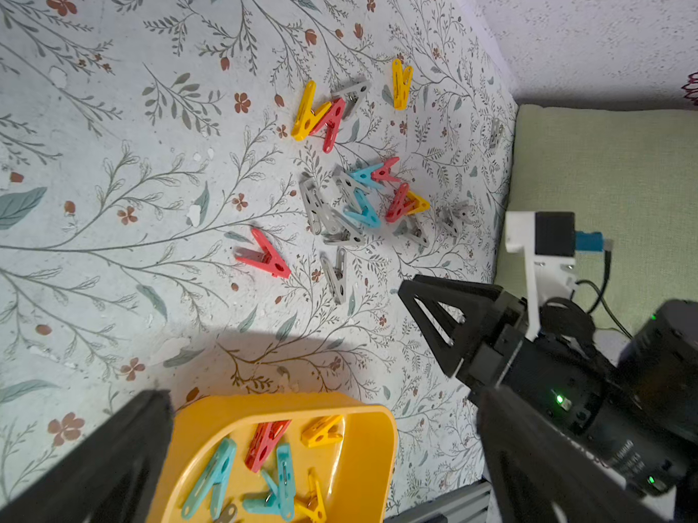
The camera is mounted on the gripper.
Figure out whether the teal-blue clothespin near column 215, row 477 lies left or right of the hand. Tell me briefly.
Hmm, left.

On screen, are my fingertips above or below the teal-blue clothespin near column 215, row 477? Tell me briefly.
In the photo, the fingertips are above the teal-blue clothespin near column 215, row 477.

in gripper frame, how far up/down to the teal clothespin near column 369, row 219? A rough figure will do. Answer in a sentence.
It's 4 inches down in the gripper's frame.

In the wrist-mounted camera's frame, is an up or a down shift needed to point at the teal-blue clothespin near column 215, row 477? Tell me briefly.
In the picture, down.

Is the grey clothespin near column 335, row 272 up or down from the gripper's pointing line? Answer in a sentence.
Move down.

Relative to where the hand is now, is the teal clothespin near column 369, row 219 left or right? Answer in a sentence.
For the teal clothespin near column 369, row 219, it's right.

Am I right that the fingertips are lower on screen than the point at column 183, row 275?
Yes.

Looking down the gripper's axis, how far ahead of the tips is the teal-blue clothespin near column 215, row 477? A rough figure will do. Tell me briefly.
Looks like 4 inches.

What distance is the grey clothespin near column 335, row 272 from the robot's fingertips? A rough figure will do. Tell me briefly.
Approximately 11 inches.

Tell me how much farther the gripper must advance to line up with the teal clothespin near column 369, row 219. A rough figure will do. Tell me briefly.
Around 11 inches to go.

